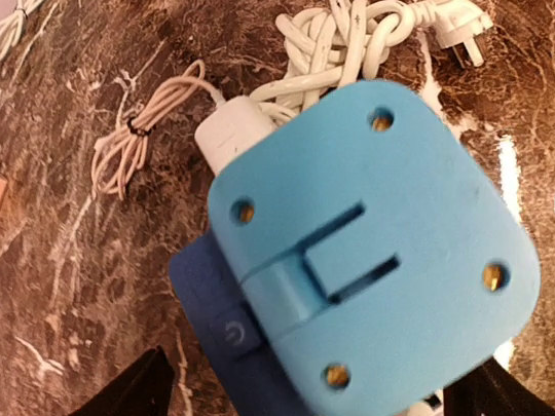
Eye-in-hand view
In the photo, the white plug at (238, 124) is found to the left of the gripper.
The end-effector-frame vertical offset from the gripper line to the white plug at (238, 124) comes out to 5.7 cm up.
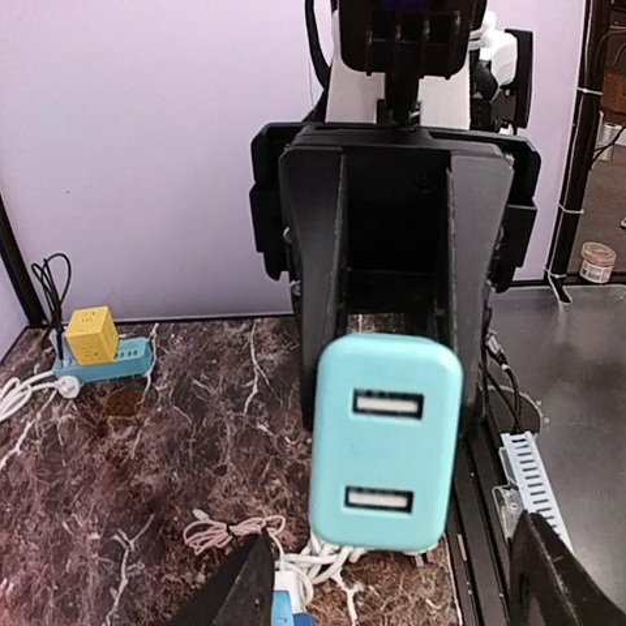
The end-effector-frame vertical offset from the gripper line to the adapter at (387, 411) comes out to 4.0 cm up.
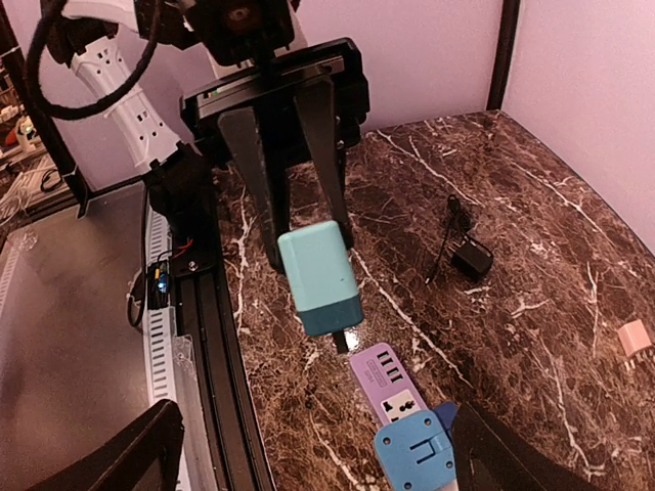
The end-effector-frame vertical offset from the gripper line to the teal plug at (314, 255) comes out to 2.5 cm up.
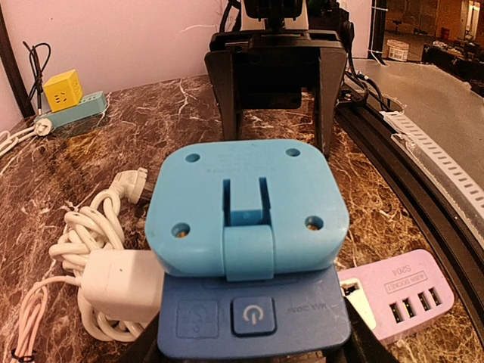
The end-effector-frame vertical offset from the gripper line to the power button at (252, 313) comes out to 2.5 cm up.
